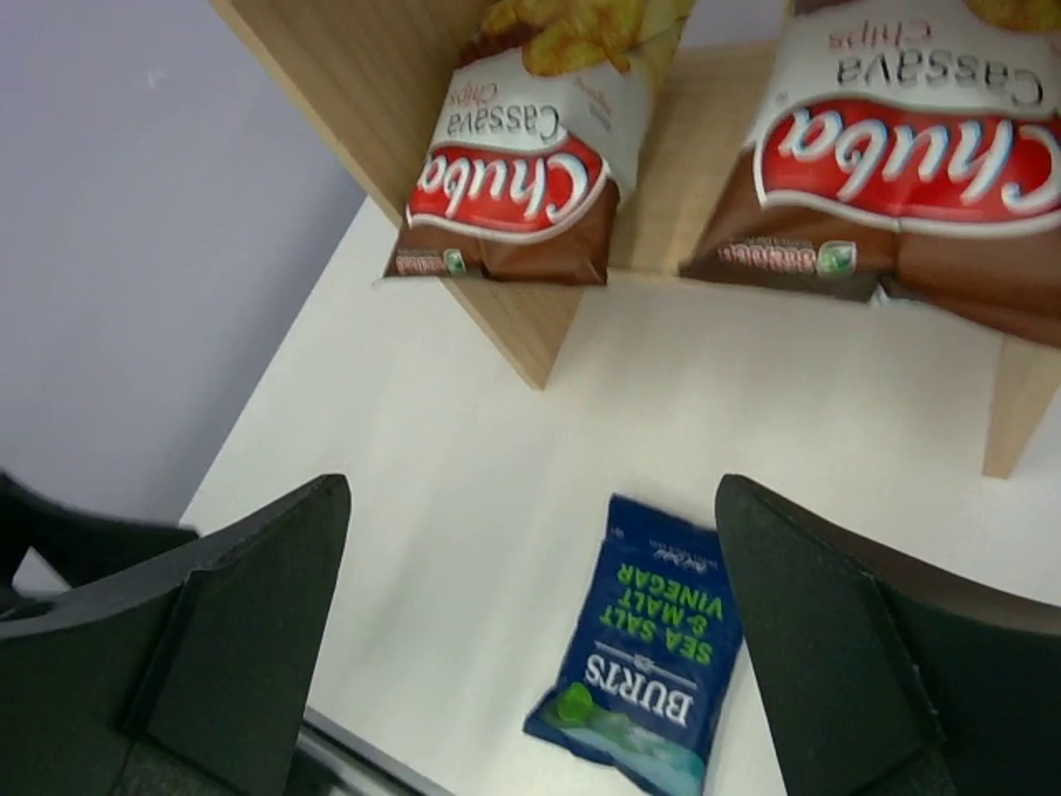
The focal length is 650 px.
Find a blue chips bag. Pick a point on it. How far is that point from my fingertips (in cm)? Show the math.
Where the fingertips would meet: pixel (529, 489), depth ≈ 14.9 cm
Blue chips bag: pixel (632, 703), depth ≈ 45.3 cm
Ahead = object depth − fingertip depth = 45.3 − 14.9 = 30.4 cm
Right of the fingertips ≈ 6.9 cm
Down from the fingertips ≈ 19.0 cm
Total distance = √(ahead² + right² + down²) = √(30.4² + 6.9² + 19.0²) = 36.5 cm
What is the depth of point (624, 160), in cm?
38.0
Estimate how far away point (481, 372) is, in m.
0.693
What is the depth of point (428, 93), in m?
0.438
